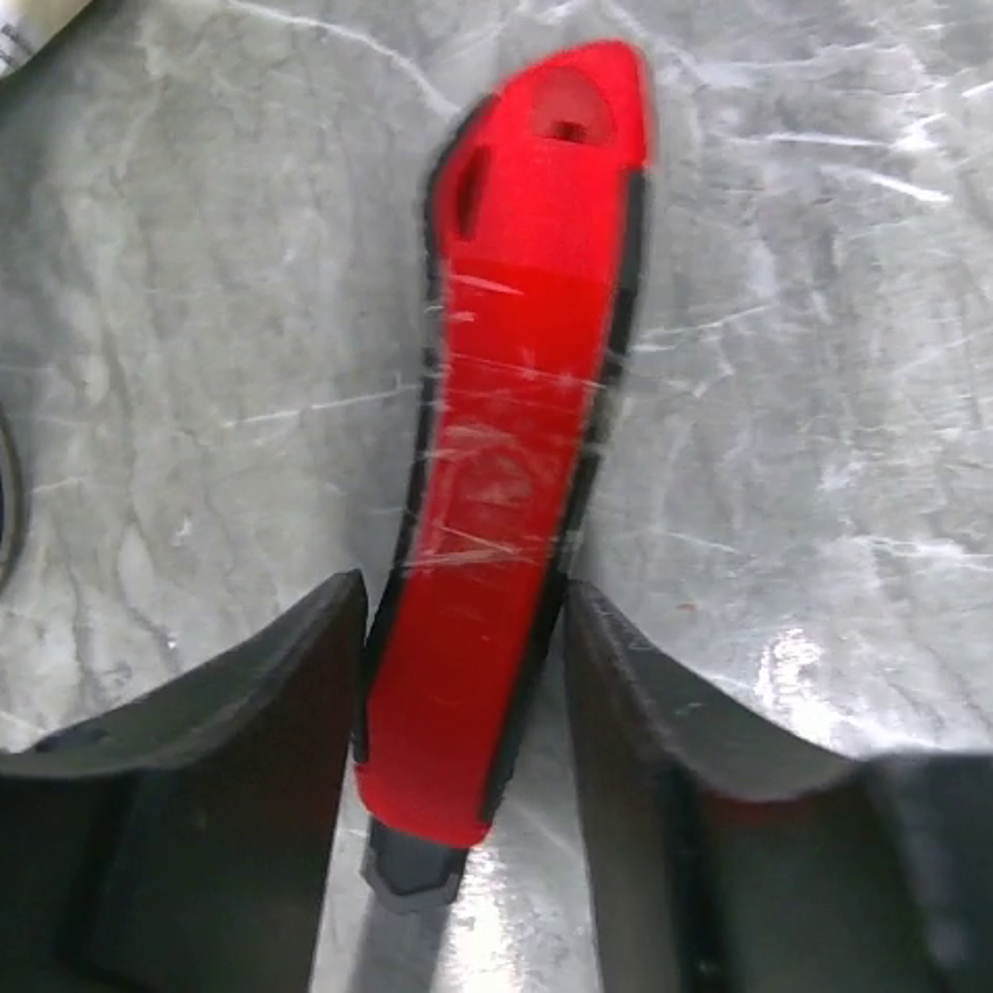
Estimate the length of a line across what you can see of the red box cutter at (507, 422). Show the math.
Actual size ≈ 15.7 cm
Edge pixels: (444, 900), (556, 55)
Size in the image = √((556 − 444)² + (900 − 55)²) = 852 px
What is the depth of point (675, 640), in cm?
15.6
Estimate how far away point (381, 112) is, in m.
0.159
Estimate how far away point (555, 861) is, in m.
0.159
